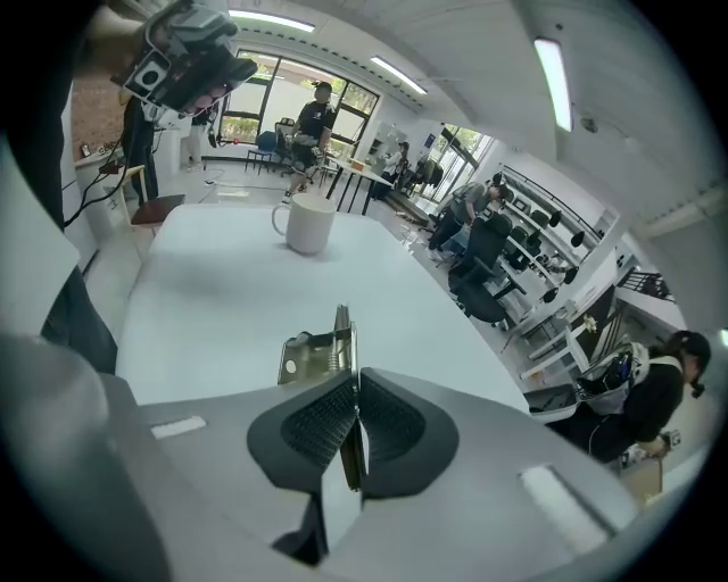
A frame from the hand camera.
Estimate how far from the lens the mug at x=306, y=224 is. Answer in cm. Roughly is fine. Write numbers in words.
Twenty-eight centimetres.
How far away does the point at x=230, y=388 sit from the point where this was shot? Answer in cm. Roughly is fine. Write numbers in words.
Fourteen centimetres.
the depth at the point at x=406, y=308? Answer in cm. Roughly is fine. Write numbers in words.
Thirty-three centimetres.
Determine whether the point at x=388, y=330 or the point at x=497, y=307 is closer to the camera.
The point at x=388, y=330.
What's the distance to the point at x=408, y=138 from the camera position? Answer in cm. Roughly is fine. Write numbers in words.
Three hundred seventy-five centimetres.
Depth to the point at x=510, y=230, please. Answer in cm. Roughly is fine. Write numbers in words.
One hundred twenty-seven centimetres.
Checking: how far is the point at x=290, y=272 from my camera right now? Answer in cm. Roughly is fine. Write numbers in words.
Twenty-eight centimetres.
